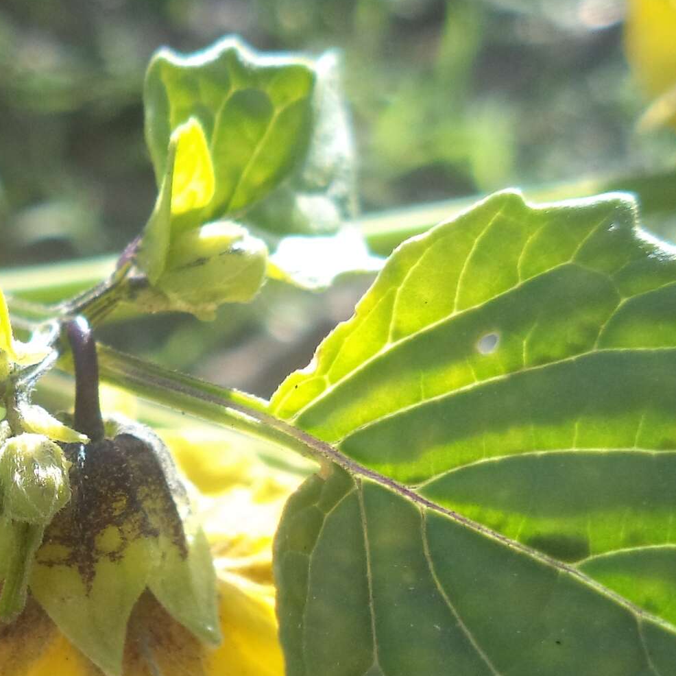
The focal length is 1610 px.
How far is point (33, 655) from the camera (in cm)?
9.5
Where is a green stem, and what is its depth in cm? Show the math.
Pixel: (209, 402)
Edge pixels: (97, 357), (346, 461)
Apparent size = √((346 - 97)² + (461 - 357)²) = 270 px
Actual size ≈ 1.6 cm
Depth = focal length × actual size / apparent size = 1610 × 1.6 / 270 = 9.5 cm
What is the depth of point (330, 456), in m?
0.097
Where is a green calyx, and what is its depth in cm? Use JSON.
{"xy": [125, 547], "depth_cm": 9.1}
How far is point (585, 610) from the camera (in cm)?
9.2
